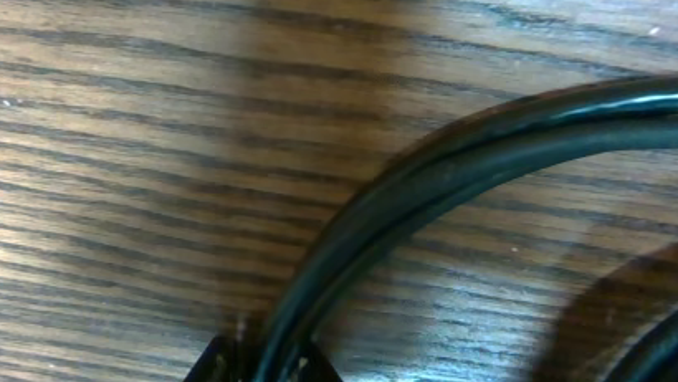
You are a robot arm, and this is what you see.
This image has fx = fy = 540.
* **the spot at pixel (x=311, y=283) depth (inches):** 3
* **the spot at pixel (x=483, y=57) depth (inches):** 3
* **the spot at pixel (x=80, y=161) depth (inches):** 3
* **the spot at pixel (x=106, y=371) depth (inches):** 4
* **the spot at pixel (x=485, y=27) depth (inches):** 3
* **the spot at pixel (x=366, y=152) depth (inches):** 3
